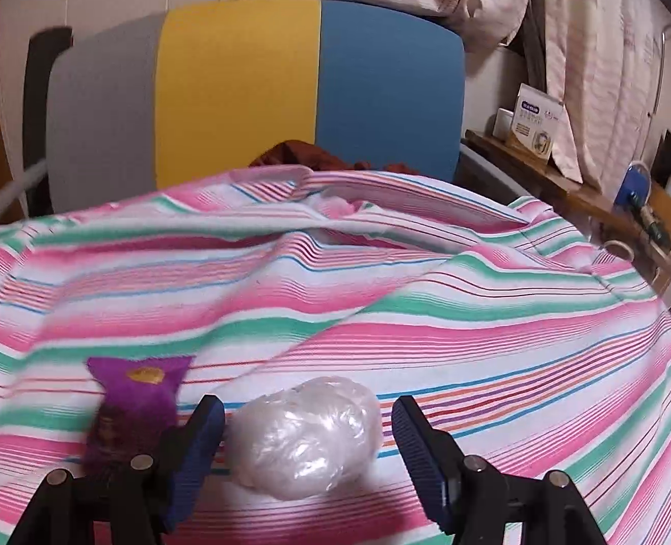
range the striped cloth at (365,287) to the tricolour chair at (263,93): 23.4 inches
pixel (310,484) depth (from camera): 3.6 inches
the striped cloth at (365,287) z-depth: 8.4 inches
